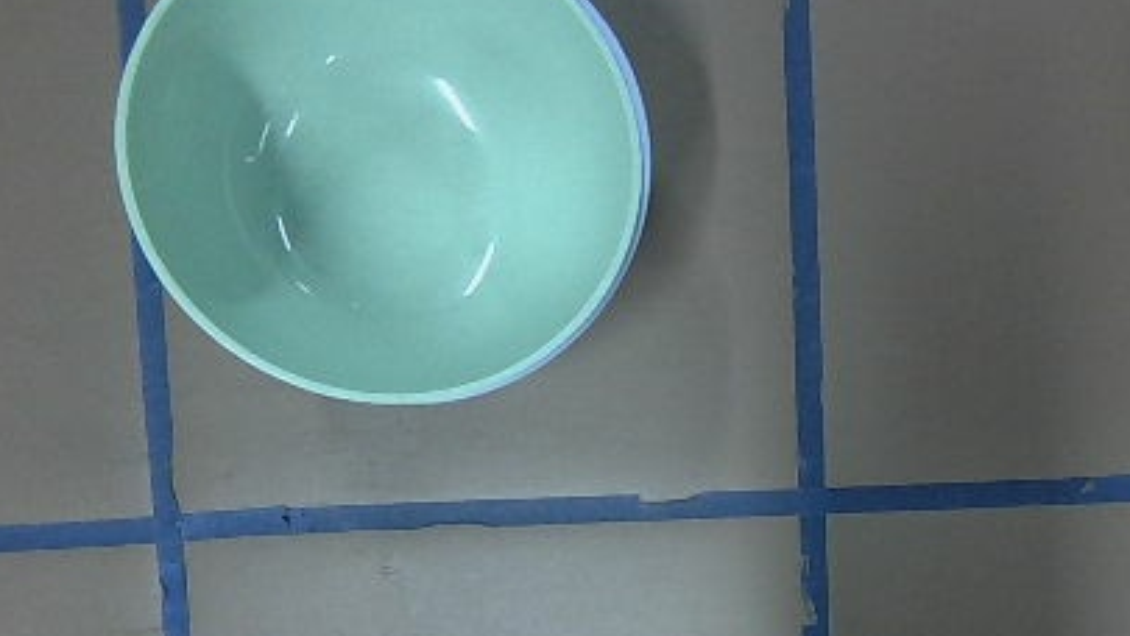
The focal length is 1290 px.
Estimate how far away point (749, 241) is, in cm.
47.9
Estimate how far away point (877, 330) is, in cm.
48.0
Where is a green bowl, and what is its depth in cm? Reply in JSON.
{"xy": [383, 121], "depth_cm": 46.2}
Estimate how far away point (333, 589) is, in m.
0.49
